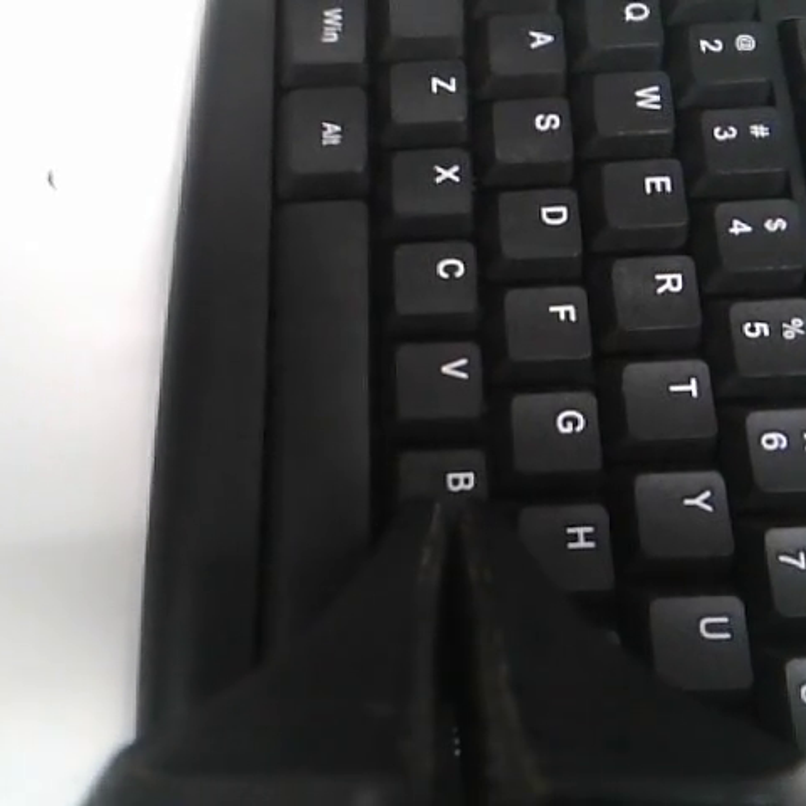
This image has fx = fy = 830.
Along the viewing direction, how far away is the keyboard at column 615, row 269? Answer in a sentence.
The estimated depth of the keyboard from the camera is 14.5 centimetres.
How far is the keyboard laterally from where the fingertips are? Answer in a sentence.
In the left-right direction, the keyboard is displaced from the claw by 2.9 centimetres right.
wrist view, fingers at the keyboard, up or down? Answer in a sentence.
For the jaws to point directly at the keyboard, the camera frame direction is up.
